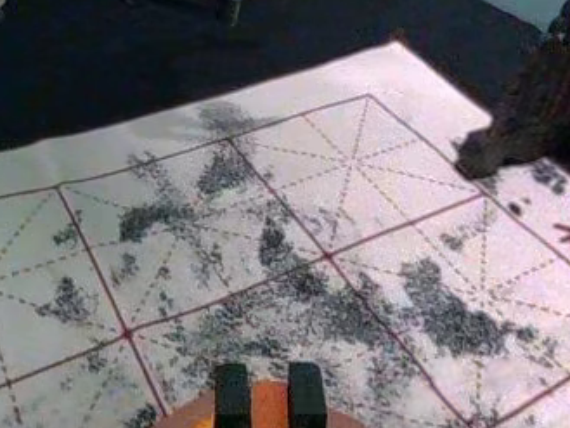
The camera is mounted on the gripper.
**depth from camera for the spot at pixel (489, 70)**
0.449 metres

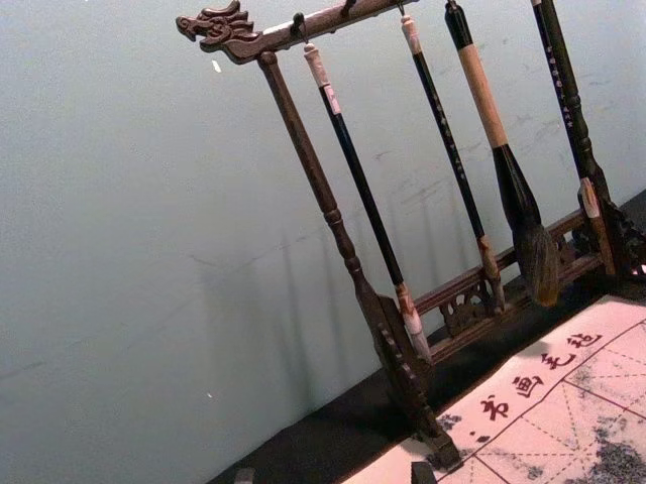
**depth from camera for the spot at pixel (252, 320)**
0.390 metres

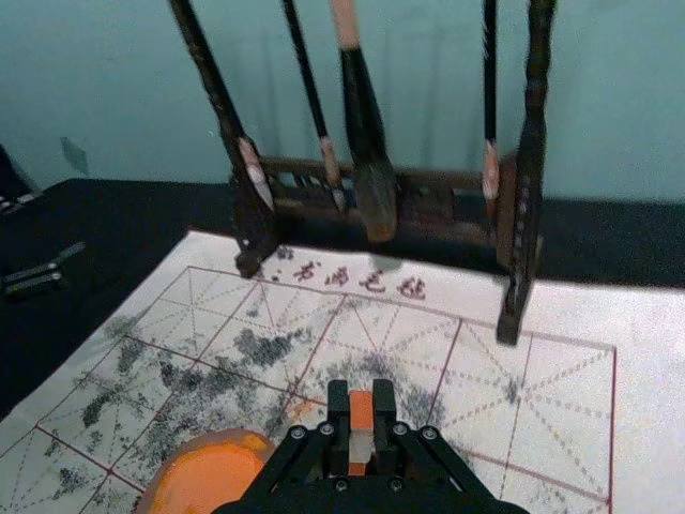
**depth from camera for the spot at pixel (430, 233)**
0.330 metres

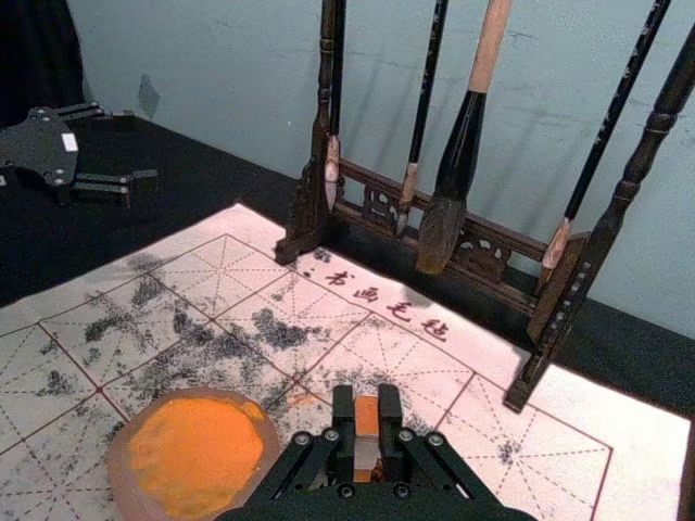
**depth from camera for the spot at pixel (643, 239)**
0.376 metres

